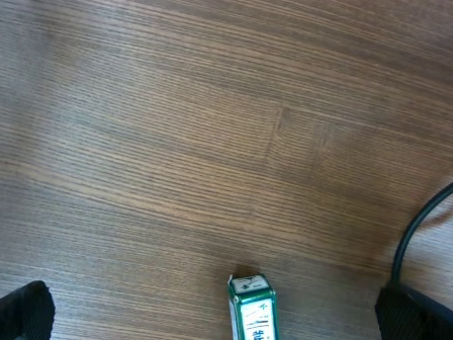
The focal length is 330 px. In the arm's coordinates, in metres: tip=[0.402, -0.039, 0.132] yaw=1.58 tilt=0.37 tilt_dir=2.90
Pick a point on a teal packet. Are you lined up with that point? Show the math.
Teal packet: pixel (253, 298)
Spot straight below the gripper: (196, 210)
Gap right in the image ≈ 0.036 m
Gap up in the image ≈ -0.055 m
Image right, in the arm's axes = (cos(yaw), sin(yaw)) = (cos(1.58), sin(1.58)) = (-0.009, 1.000)
Image up, in the arm's axes = (-sin(yaw), cos(yaw)) = (-1.000, -0.009)
Move = gap right × image right + gap up × image up = 0.036 × (-0.009, 1.000) + (-0.055) × (-1.000, -0.009) = (0.055, 0.036) m
Goal = tip + move = (0.402, -0.039) + (0.055, 0.036) = (0.457, -0.003) m
Distance to move = √(0.055² + 0.036²) = 0.066 m
Lined up (within 0.02 m)? 0.066 ≥ 0.02, so no
